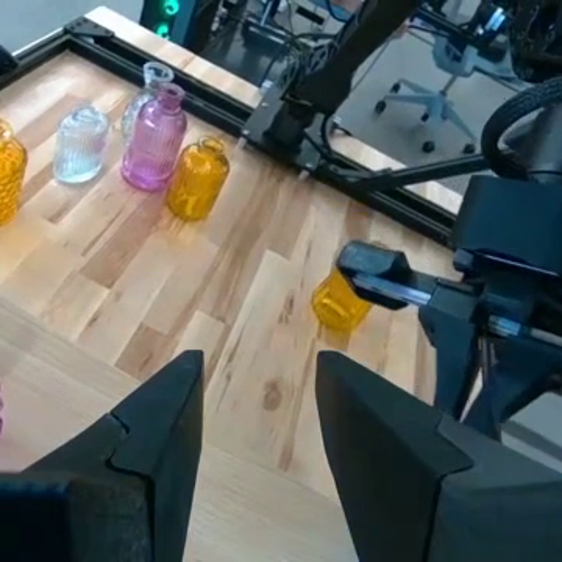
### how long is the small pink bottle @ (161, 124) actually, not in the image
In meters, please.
0.13 m

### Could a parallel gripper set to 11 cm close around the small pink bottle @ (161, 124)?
yes

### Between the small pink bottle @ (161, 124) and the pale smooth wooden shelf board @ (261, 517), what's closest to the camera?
the pale smooth wooden shelf board

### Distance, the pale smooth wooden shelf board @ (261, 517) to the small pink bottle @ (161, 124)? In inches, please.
18 in

